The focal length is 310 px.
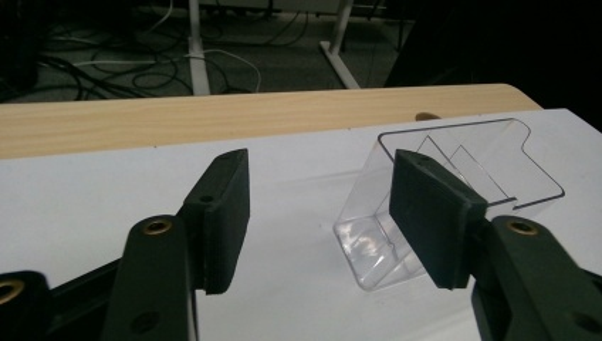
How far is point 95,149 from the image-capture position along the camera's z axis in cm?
28.9

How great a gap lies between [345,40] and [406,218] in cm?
203.7

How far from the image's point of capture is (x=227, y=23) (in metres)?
1.814

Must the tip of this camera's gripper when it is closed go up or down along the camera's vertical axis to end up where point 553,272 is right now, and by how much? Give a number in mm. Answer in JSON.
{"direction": "down", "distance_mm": 17}

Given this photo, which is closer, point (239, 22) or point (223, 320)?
point (223, 320)

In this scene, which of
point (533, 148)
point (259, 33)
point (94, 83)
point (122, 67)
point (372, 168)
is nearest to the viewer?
point (372, 168)

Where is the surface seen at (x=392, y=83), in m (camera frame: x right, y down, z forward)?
(0.417, -0.399, 1.404)

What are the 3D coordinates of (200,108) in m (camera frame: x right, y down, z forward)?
(-0.114, -0.071, 0.351)

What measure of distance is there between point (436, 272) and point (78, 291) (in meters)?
0.085

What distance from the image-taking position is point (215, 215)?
7.4cm

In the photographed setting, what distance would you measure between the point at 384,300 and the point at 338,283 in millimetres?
35

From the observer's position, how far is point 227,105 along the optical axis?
36.3 cm

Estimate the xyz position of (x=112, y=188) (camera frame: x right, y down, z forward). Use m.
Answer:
(-0.148, 0.014, 0.242)

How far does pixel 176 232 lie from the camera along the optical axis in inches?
2.74

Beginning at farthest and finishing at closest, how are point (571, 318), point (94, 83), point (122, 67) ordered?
point (122, 67), point (94, 83), point (571, 318)

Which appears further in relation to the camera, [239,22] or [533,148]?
[239,22]

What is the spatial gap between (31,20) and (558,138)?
1776mm

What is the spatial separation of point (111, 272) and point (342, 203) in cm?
22.1

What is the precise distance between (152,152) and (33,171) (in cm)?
8.6

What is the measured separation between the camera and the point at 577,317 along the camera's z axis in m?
0.050

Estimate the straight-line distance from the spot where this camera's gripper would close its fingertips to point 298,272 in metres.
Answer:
0.134

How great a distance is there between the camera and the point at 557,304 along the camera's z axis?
5.1 centimetres

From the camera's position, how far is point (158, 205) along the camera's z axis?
9.41 inches

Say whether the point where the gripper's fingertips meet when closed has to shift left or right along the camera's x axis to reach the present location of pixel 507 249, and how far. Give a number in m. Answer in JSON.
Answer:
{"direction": "right", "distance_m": 0.033}

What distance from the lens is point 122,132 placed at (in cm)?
30.8

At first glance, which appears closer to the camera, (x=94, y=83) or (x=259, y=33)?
(x=94, y=83)

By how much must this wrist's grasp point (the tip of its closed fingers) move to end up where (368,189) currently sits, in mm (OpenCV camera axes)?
(34, 10, 87)
